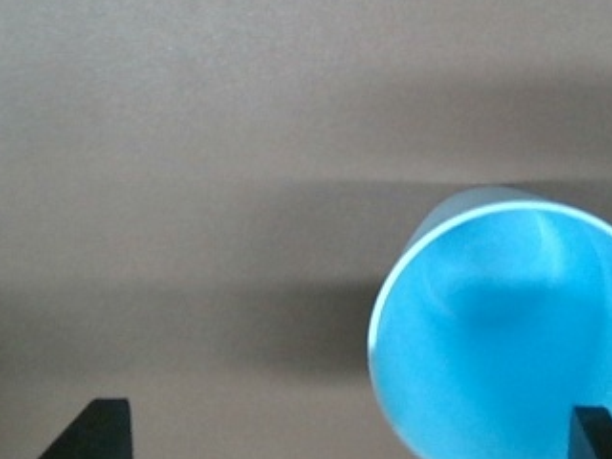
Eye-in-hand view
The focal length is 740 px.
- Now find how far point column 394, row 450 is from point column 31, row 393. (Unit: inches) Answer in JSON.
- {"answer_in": 5.5}
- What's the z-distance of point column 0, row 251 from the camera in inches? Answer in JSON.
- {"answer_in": 11.4}
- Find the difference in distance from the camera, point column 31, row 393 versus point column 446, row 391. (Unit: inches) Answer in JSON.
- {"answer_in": 2.7}
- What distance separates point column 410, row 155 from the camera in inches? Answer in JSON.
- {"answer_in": 10.2}
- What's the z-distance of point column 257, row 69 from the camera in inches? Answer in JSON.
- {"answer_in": 10.2}
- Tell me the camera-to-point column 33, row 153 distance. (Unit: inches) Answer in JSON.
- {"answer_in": 10.9}
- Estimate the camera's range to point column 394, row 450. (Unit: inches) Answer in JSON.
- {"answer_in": 11.2}
